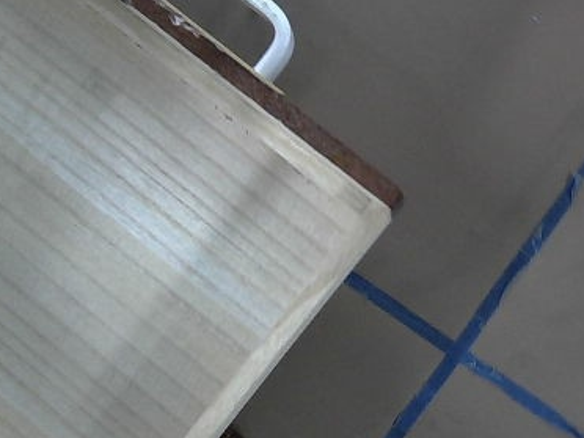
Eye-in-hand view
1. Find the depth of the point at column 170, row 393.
Approx. 36.6 centimetres
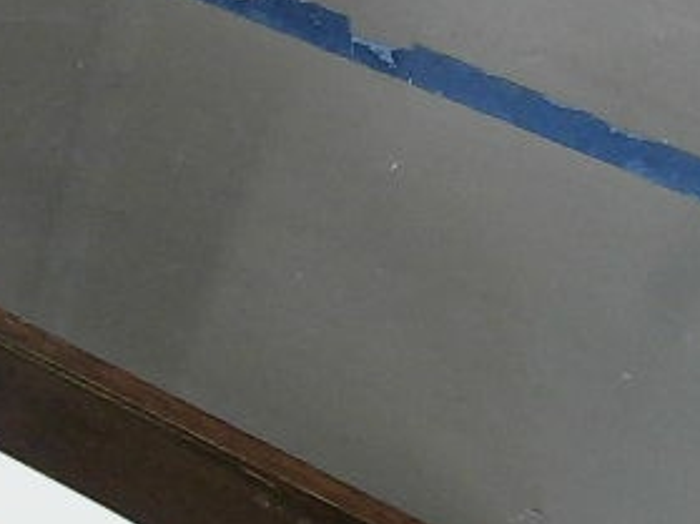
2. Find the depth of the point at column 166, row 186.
Approx. 31.1 centimetres
